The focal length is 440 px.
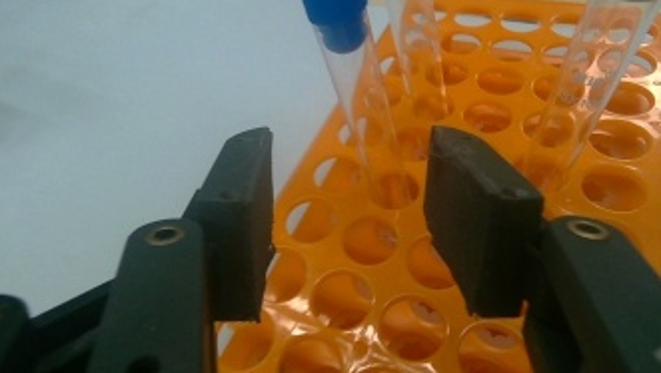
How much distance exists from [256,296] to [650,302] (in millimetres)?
59

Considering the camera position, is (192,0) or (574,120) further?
(192,0)

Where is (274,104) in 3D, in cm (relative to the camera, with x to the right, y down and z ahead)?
(-3.5, -5.2, 27.2)

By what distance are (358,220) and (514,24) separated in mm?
138

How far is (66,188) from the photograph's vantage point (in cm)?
25.5

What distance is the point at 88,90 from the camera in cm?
31.5

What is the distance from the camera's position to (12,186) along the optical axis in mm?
264

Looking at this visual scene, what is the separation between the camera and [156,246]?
0.069m

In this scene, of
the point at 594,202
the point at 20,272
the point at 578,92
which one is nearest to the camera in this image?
the point at 578,92

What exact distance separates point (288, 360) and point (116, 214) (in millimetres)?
156

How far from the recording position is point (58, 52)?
357 mm

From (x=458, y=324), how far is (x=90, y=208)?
0.686ft

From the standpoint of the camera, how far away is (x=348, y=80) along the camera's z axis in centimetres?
12.1

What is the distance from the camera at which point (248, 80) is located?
0.291 metres

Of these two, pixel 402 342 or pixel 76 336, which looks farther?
pixel 402 342

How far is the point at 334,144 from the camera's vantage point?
175 mm

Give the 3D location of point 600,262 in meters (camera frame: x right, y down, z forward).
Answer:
(0.039, 0.011, 0.063)

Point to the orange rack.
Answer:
(616, 108)
